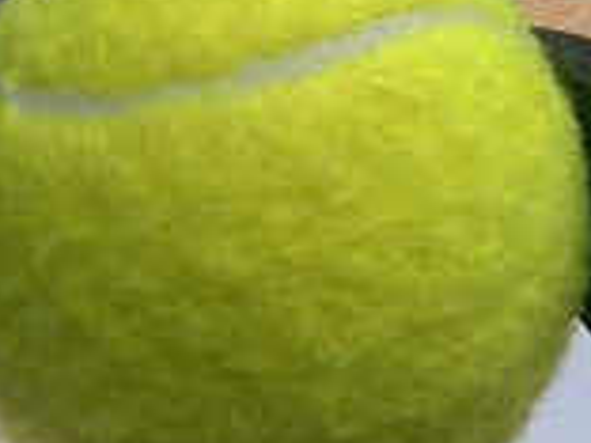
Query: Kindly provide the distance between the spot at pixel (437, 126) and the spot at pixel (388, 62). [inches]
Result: about 0.3 inches
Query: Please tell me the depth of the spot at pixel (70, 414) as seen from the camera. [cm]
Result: about 7.8 centimetres
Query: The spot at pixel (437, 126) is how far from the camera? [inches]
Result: about 2.9 inches
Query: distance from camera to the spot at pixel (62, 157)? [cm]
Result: about 7.3 centimetres
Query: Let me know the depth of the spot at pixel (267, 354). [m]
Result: about 0.071 metres
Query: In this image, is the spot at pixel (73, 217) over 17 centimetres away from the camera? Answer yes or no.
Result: no
